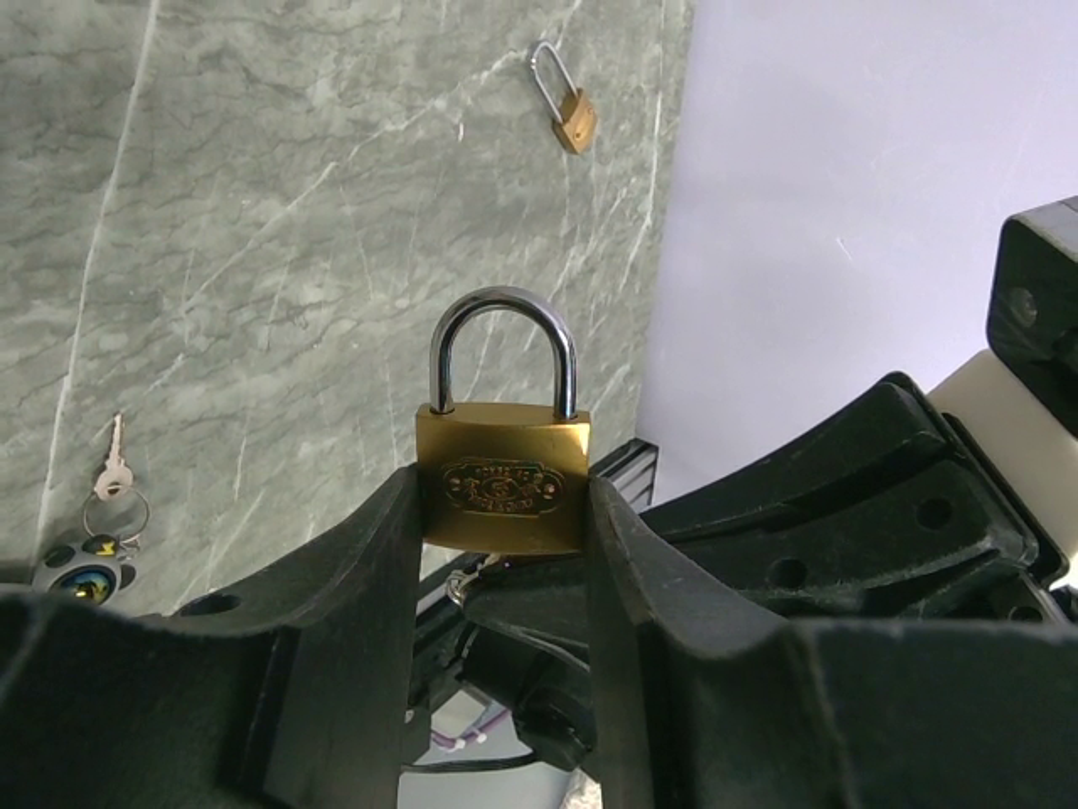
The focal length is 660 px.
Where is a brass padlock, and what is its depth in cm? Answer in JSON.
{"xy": [502, 467], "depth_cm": 13.7}
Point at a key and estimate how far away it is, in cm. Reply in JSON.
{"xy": [118, 479], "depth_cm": 25.7}
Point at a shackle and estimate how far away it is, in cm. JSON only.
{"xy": [514, 299], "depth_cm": 13.1}
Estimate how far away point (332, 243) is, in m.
0.305
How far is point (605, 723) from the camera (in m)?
0.092
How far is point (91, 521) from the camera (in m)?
0.254
